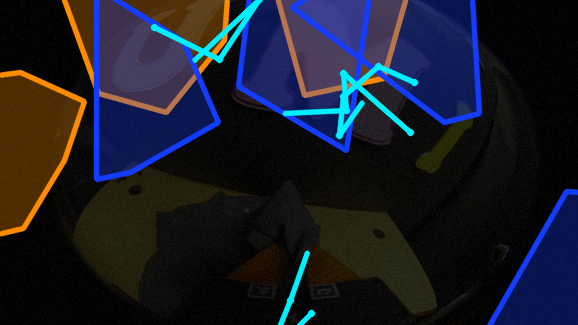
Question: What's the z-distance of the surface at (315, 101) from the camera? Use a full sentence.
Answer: From the viewpoint of this photo, the surface at (315, 101) is 27.2cm away.

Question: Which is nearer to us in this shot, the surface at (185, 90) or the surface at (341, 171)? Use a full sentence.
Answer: Between the surface at (185, 90) and the surface at (341, 171), the one that comes first in depth is the surface at (185, 90).

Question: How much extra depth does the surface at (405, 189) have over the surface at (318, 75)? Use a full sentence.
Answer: The range offset of the surface at (405, 189) beyond the surface at (318, 75) is 20.3cm.

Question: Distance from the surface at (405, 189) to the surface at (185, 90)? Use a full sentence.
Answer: The surface at (185, 90) and the surface at (405, 189) sit about 69.0cm from each other.

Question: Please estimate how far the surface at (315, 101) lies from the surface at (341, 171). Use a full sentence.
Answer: The Euclidean distance from the surface at (315, 101) to the surface at (341, 171) measures 21.1cm.

